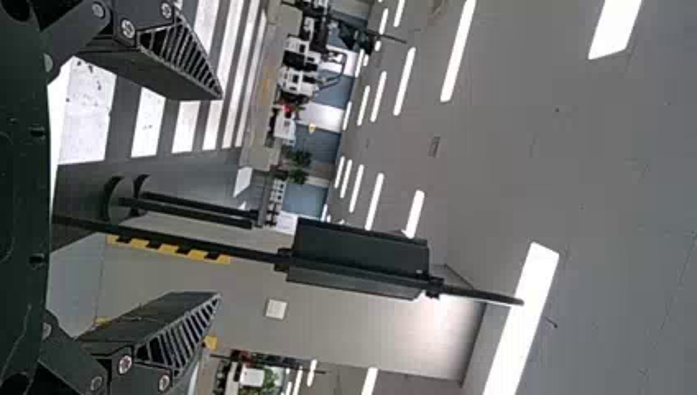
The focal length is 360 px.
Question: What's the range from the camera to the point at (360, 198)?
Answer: 756.4 centimeters

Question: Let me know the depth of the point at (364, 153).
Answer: 828.1 centimeters

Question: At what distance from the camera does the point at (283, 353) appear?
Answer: 248.8 centimeters

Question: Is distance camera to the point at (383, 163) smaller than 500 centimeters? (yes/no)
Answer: No

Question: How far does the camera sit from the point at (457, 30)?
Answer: 432.2 centimeters

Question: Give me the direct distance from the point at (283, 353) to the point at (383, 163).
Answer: 443.5 centimeters

